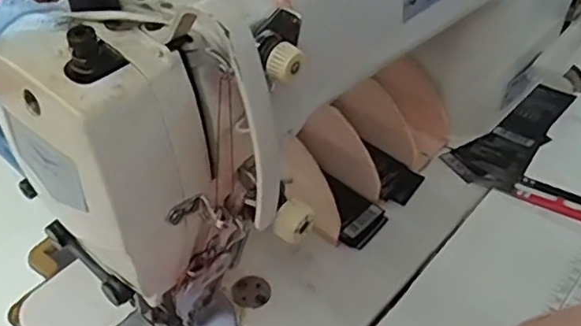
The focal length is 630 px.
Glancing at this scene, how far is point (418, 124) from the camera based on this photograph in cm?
50.1

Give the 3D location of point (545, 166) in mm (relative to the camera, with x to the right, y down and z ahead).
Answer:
(199, 3, 499)

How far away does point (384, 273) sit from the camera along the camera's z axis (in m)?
0.422

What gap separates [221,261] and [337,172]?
0.524ft

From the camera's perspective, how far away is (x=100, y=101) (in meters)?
0.207

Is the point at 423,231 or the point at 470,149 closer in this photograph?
the point at 423,231

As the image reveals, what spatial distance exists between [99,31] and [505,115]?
1.263ft

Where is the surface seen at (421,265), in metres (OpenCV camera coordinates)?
(0.089, 0.070, 0.430)

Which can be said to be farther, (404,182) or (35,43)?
(404,182)

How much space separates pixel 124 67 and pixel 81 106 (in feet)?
0.071

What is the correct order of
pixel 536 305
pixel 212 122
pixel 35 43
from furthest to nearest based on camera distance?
pixel 536 305
pixel 212 122
pixel 35 43

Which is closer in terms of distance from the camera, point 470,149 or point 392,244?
point 392,244

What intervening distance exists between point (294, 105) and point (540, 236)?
255mm

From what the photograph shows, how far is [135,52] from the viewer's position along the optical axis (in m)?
0.220

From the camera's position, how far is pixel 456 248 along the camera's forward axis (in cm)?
43.8

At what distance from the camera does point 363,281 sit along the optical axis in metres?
0.415

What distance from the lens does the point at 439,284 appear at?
0.425m

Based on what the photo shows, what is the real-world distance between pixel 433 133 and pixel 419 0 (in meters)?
0.204

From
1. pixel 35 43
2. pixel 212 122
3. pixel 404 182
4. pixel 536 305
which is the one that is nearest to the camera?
pixel 35 43

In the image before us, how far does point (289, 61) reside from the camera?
0.227 meters

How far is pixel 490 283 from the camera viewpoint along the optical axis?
422 millimetres

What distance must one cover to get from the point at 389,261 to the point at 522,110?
0.679ft

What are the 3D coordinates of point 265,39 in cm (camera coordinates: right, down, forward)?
(-1.0, -4.7, 23.6)
